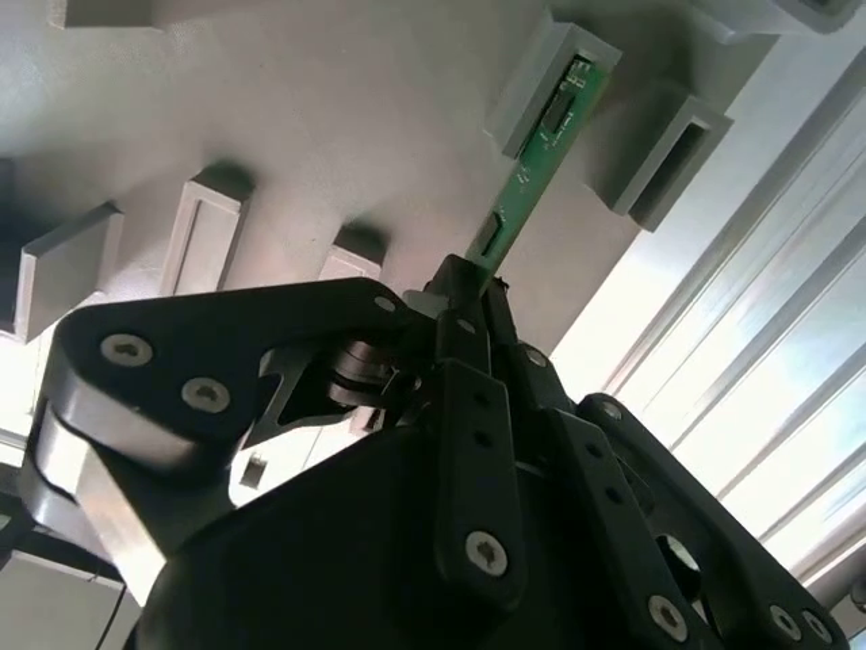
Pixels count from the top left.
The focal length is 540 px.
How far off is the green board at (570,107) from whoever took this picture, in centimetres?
13.7 centimetres from the camera.
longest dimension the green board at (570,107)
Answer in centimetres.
Looks like 5.9 centimetres.
